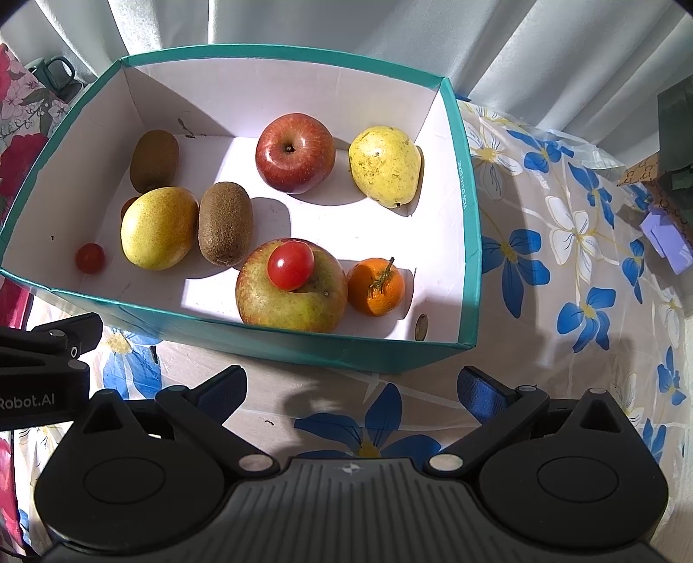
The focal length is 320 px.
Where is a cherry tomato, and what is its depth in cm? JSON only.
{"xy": [290, 265], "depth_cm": 16.8}
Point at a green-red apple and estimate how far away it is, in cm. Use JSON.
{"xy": [291, 299], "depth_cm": 17.7}
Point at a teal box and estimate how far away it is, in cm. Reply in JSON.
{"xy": [470, 225], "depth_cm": 15.9}
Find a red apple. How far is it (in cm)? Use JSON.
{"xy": [296, 153], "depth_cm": 22.6}
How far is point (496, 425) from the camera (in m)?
0.068
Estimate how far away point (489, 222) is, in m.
0.294
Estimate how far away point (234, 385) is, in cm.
10.9
